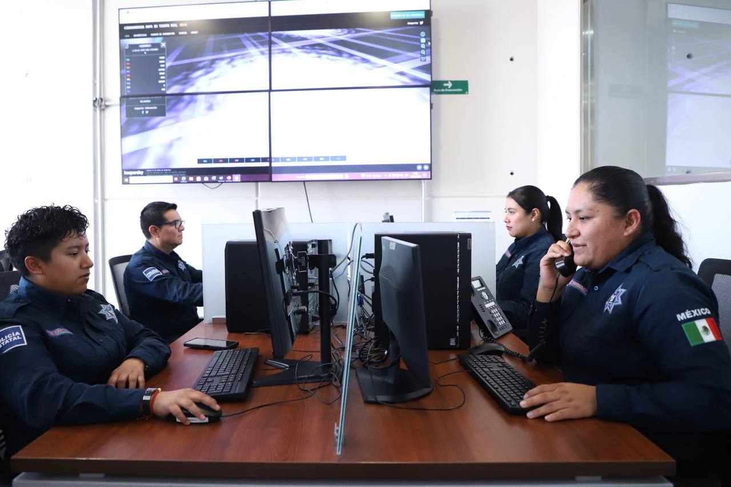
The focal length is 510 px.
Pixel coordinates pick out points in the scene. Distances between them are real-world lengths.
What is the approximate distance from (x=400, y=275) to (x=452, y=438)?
40cm

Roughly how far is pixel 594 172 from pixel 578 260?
0.27 metres

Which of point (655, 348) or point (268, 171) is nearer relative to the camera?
point (655, 348)

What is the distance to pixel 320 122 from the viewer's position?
3549 millimetres

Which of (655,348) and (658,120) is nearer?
(655,348)

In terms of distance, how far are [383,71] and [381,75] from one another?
3 centimetres

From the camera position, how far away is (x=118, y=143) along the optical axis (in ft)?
12.6

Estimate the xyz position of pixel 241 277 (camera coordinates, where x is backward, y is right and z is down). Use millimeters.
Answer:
(-2090, -510, 140)

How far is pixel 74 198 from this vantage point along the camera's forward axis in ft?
12.5

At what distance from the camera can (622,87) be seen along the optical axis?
2.80 metres

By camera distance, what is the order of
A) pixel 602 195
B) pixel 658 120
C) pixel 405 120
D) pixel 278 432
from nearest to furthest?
pixel 278 432, pixel 602 195, pixel 658 120, pixel 405 120

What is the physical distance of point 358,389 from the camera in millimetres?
1423

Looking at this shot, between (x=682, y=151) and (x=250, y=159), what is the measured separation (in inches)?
103

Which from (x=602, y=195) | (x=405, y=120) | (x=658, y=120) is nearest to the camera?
(x=602, y=195)

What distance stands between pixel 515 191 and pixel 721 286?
1325mm

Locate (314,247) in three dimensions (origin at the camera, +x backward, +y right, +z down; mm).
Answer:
(-2055, -207, 17)

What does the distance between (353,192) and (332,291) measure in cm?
168

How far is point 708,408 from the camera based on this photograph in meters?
1.12

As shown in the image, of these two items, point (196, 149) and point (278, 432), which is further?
point (196, 149)

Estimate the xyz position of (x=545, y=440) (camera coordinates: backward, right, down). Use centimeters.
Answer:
(-108, 38, 42)

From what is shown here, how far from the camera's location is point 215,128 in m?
3.60

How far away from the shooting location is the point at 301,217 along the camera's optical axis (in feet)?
12.4

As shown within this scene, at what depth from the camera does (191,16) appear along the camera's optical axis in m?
3.58
